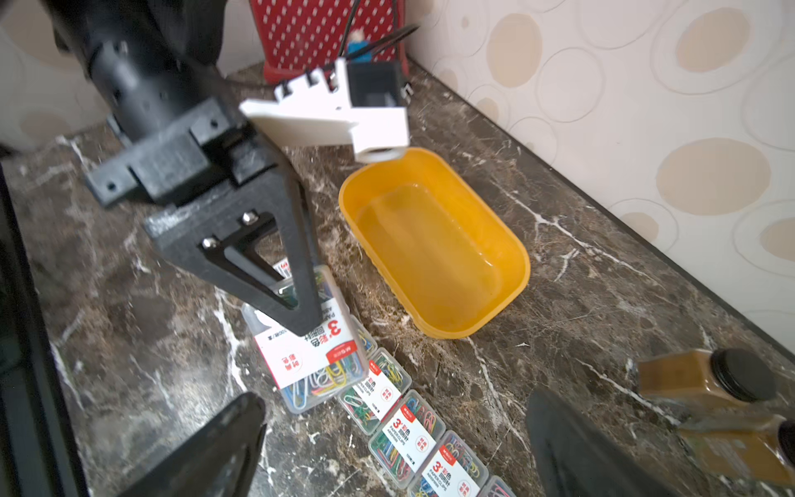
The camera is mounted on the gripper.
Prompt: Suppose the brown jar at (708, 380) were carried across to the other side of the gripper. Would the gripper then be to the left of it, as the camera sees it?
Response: no

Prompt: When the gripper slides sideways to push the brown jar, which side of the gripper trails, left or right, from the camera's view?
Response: left

